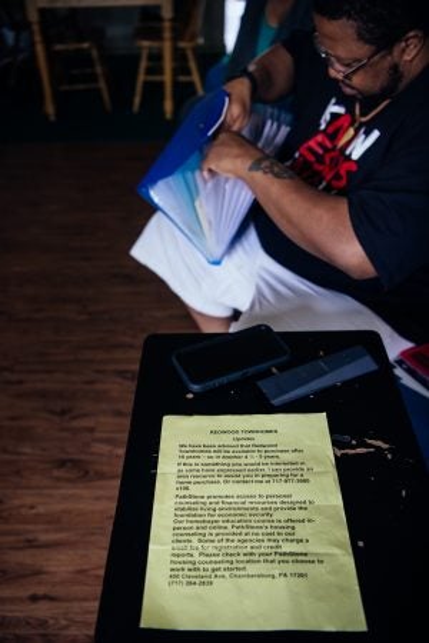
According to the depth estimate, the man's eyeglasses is 1.67 m from the camera.
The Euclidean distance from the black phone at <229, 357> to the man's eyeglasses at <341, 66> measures 0.67 m.
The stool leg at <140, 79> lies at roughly 4.15 m from the camera.
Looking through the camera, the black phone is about 1.38 m away.
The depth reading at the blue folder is 1.79 m.
